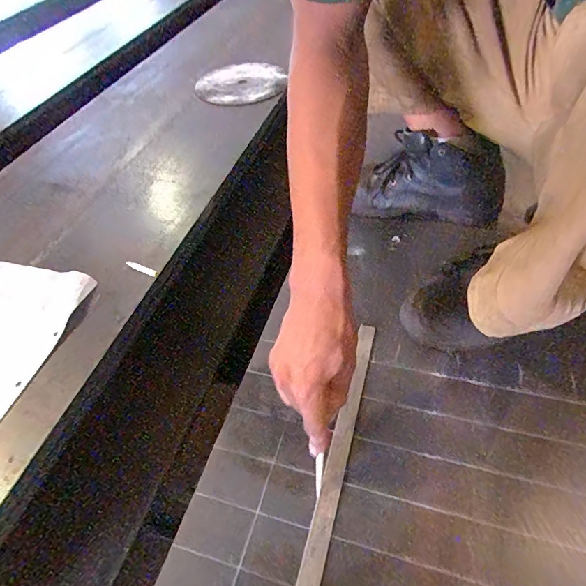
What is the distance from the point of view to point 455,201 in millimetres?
609

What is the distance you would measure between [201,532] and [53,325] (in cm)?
36.8

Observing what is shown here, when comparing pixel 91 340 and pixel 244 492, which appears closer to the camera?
pixel 244 492

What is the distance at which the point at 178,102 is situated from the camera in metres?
1.09

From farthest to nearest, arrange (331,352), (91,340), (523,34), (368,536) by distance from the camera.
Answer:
(91,340), (523,34), (368,536), (331,352)

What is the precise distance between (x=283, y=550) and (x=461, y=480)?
192 mm

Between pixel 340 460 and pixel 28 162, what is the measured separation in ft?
2.92

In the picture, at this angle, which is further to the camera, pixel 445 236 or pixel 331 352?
pixel 445 236

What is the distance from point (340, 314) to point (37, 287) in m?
0.53

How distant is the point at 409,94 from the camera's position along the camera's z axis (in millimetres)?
573

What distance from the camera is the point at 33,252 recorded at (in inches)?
28.03

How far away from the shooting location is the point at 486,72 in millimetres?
475

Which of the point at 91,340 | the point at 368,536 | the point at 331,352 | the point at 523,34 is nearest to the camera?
the point at 331,352

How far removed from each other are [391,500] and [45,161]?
0.95m

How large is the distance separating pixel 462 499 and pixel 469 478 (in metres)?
0.02

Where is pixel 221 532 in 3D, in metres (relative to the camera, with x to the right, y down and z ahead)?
(-0.070, 0.234, 0.405)

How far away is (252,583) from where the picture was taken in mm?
377

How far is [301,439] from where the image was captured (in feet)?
1.50

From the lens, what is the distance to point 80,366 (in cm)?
59.5

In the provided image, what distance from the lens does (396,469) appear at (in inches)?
17.35

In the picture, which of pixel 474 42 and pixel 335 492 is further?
pixel 474 42

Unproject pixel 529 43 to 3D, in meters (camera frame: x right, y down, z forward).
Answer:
(0.257, -0.271, 0.451)

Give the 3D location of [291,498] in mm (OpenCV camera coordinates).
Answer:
(-2, 209, 422)
